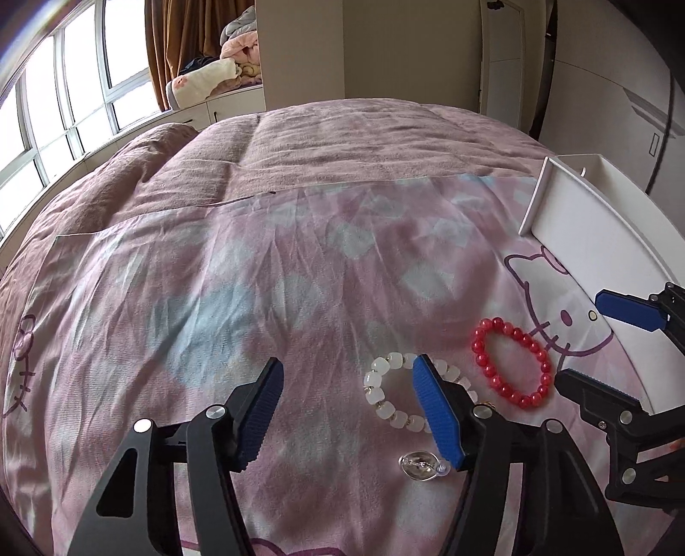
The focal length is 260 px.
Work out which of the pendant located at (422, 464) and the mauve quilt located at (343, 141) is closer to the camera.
The pendant
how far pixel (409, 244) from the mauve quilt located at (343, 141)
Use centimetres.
27.9cm
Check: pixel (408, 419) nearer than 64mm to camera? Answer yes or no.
No
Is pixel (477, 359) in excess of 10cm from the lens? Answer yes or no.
Yes
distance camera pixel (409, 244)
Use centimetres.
21.4cm
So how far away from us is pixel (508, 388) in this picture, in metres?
0.147m
